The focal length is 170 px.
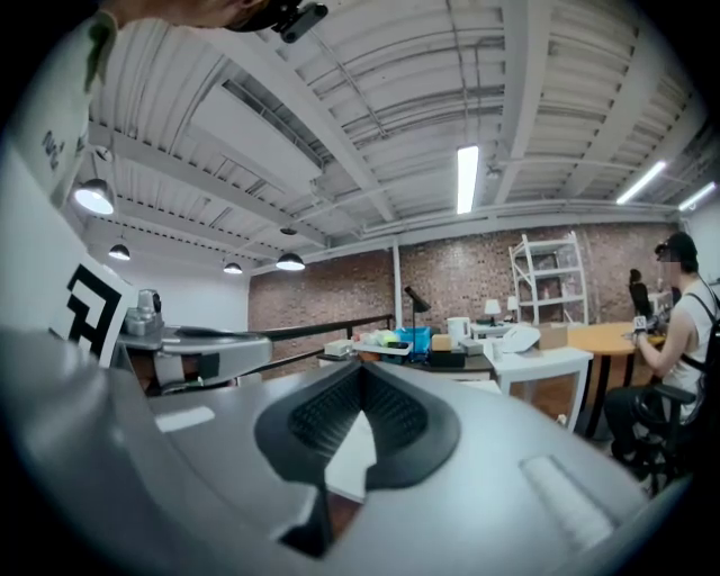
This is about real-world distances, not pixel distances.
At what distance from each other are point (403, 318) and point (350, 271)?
4.856 ft

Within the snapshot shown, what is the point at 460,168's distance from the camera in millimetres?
1282

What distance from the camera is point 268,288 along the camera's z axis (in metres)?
4.818

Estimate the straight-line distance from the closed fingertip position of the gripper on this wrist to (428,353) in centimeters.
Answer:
107.0

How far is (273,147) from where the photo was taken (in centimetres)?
123.2

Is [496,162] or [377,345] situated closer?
[377,345]

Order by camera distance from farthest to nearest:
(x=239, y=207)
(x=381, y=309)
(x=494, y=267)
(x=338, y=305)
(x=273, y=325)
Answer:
(x=273, y=325) > (x=338, y=305) > (x=381, y=309) > (x=494, y=267) > (x=239, y=207)

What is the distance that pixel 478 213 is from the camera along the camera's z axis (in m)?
2.274

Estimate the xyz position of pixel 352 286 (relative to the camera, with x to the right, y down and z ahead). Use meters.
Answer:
(-0.264, 0.136, 3.524)

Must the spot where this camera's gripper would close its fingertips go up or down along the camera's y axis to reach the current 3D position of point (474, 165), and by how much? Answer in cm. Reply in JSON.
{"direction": "up", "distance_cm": 110.5}

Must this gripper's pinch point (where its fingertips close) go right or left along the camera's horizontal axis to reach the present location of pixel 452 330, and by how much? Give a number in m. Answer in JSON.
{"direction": "right", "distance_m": 0.749}

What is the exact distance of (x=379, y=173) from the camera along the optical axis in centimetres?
207.5

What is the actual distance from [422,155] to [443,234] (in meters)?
1.477

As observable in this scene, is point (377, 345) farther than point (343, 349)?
No

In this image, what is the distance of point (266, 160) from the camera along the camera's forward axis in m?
1.350

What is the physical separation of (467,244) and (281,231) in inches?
122.81

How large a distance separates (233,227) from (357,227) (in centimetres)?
278.0

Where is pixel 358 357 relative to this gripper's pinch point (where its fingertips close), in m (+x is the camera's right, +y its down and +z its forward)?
(-0.044, 0.513, 1.061)

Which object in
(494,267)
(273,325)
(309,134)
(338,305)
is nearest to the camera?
(309,134)

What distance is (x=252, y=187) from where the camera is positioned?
204.7 centimetres

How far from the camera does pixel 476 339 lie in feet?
6.087

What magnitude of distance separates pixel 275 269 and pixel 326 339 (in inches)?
108.12

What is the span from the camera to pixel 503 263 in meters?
2.316

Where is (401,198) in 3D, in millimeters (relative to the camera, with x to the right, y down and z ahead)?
(594, -1353, 2621)

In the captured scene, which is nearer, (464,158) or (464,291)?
(464,158)

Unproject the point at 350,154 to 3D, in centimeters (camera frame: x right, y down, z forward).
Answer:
(-15.5, -130.1, 151.7)

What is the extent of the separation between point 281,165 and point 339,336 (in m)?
3.166
